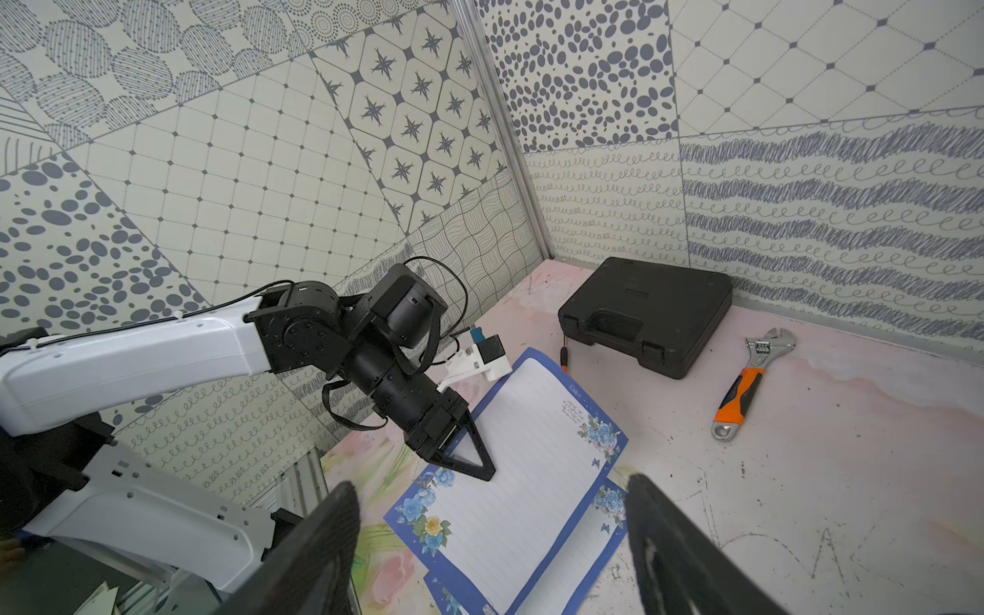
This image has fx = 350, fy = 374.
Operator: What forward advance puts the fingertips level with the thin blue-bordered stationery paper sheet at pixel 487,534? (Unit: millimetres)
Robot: 161 mm.
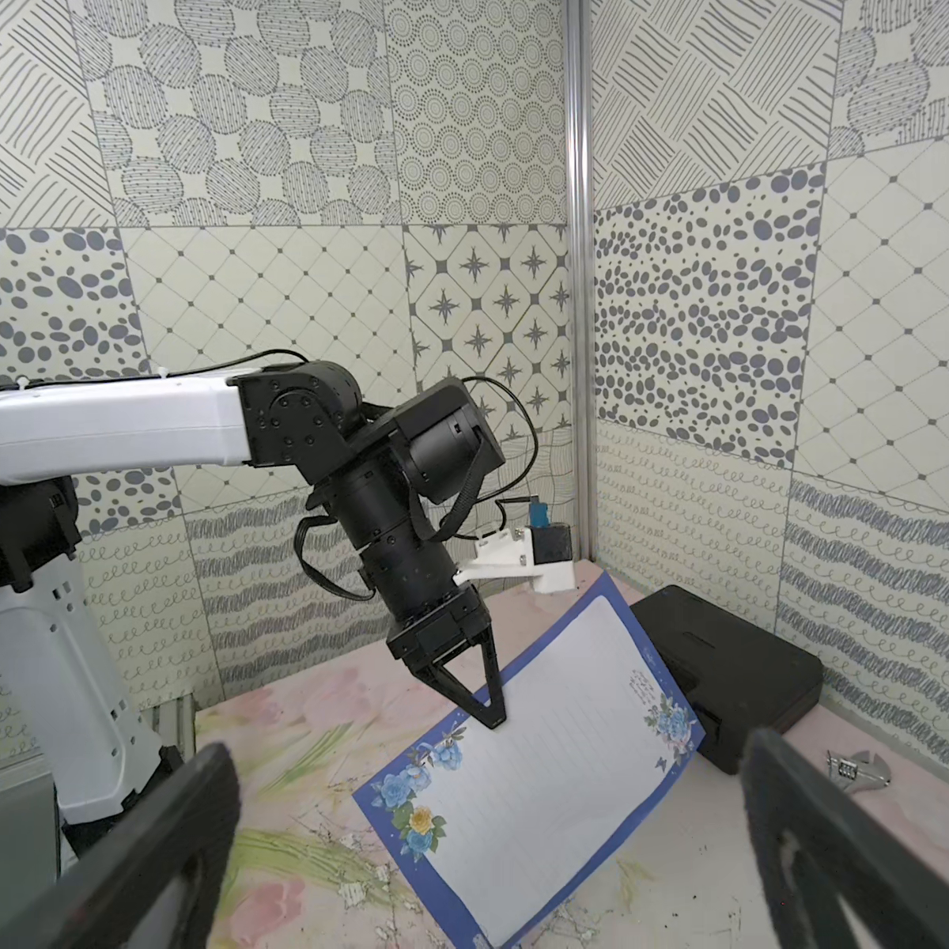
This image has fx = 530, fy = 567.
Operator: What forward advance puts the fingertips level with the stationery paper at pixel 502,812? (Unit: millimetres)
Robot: 176 mm.
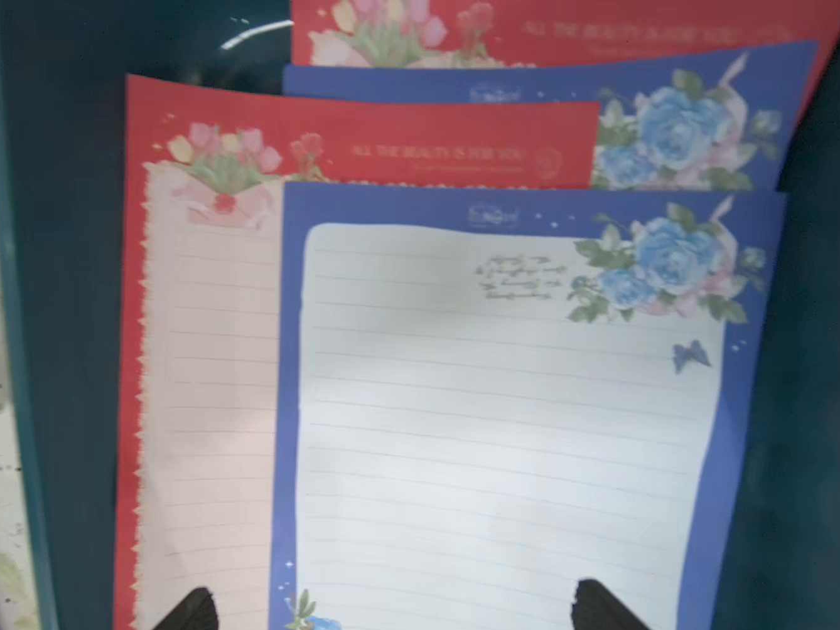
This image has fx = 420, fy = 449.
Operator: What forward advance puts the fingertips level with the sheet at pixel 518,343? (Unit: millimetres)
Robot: 80 mm.
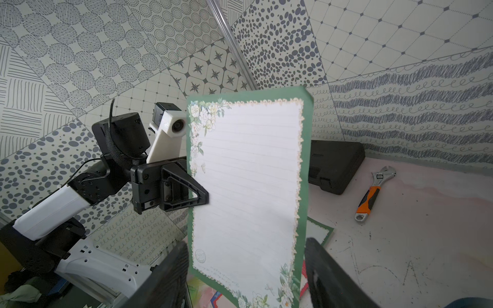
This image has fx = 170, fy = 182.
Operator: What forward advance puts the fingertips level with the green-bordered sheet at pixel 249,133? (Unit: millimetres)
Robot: 108 mm.
